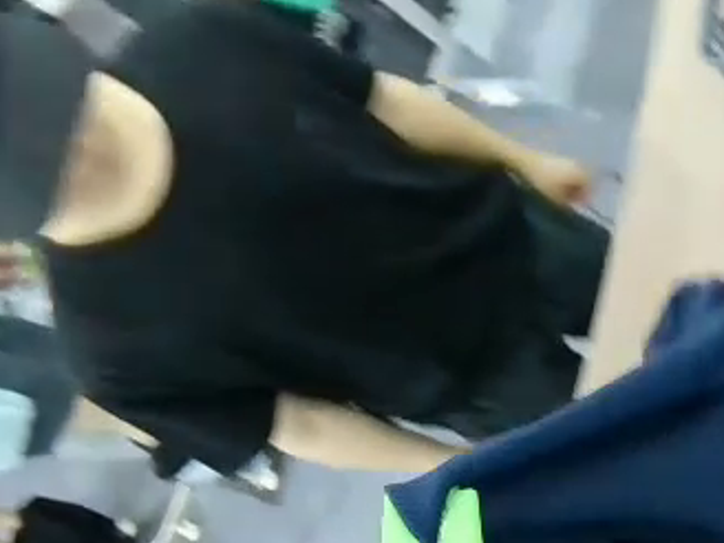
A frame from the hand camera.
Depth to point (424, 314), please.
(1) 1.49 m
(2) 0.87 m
2
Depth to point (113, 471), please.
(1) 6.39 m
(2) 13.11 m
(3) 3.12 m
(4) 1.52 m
3
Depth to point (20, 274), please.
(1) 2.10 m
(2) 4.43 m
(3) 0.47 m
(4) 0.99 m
1
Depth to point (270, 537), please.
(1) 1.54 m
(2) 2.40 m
2
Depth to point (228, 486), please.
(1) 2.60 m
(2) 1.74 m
1
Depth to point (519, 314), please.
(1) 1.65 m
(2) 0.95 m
2
